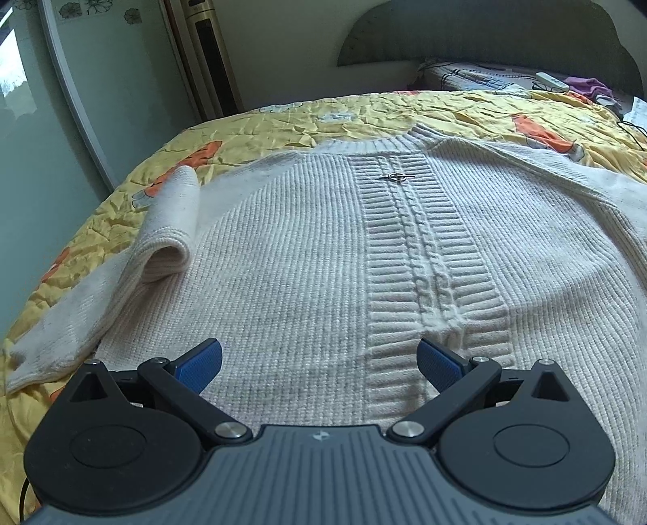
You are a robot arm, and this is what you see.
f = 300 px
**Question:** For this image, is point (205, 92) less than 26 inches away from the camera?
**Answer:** No

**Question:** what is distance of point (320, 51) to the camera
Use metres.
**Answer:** 1.144 metres.

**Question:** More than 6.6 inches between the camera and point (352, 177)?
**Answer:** Yes

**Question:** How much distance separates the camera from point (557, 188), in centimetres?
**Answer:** The depth is 23.7 centimetres.

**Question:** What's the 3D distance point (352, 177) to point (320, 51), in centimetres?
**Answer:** Straight line: 123.7 centimetres.

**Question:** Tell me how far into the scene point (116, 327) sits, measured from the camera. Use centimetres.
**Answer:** Looks like 20.2 centimetres.

